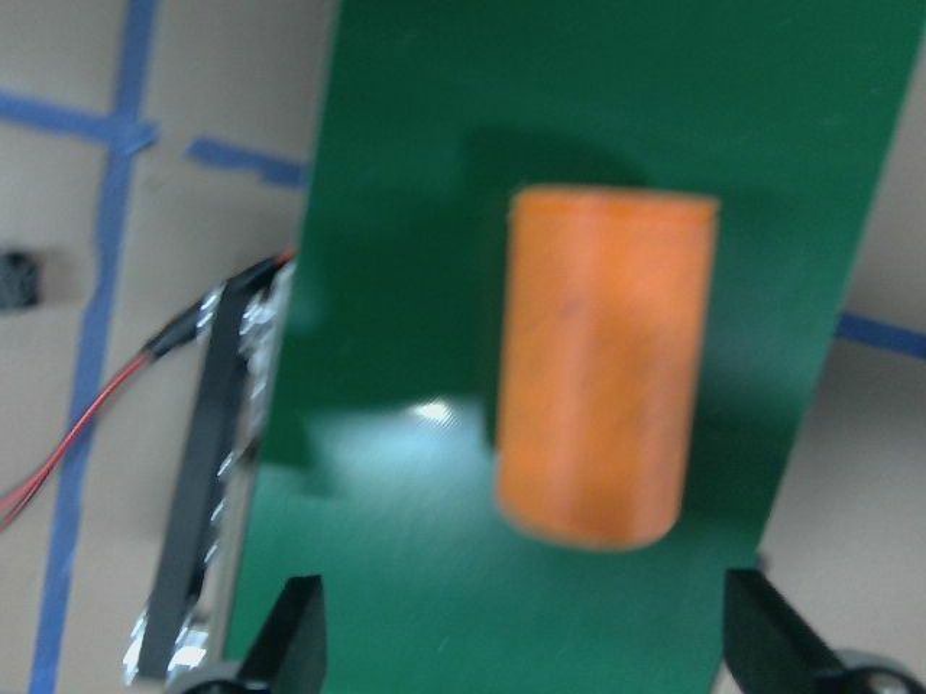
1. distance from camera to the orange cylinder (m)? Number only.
0.156
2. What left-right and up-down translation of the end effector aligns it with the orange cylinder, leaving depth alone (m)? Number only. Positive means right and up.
(+0.019, +0.053)
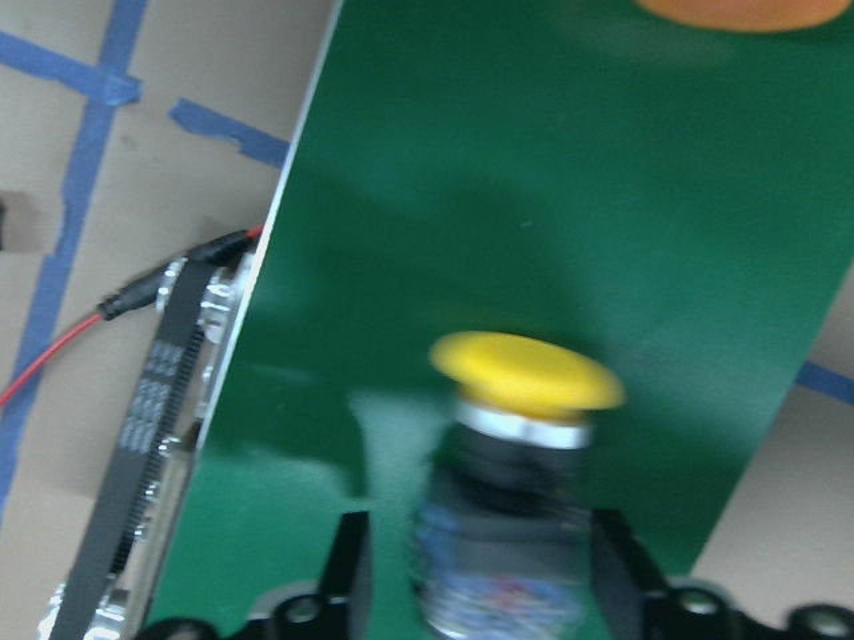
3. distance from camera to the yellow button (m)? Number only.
0.156
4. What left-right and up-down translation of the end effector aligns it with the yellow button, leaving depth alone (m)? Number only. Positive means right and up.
(+0.011, +0.043)
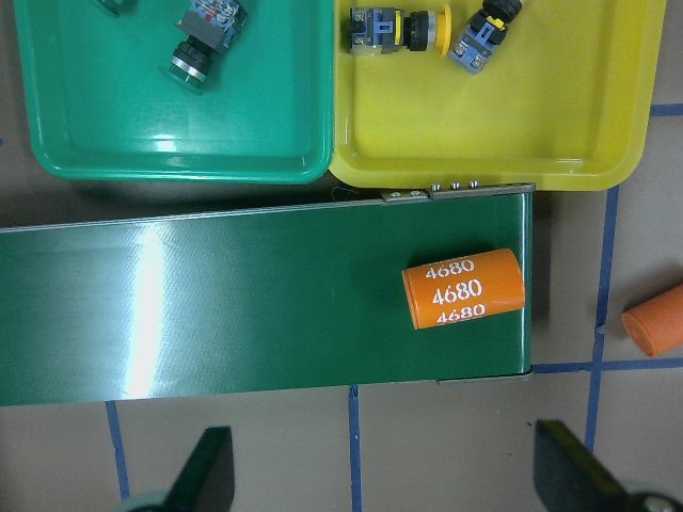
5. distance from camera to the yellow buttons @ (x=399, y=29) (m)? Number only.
0.371
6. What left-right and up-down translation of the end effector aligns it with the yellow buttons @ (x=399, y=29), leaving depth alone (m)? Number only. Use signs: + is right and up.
(+0.029, +0.203)
